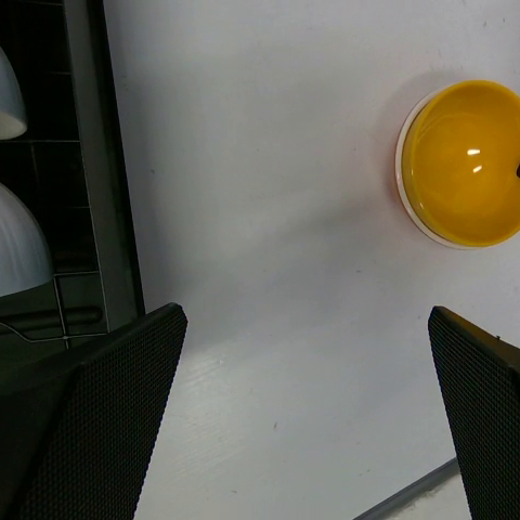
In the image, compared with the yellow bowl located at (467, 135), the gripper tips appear lower.
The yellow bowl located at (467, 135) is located 23.2 cm from the end effector's fingertips.
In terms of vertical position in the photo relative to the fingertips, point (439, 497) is further down.
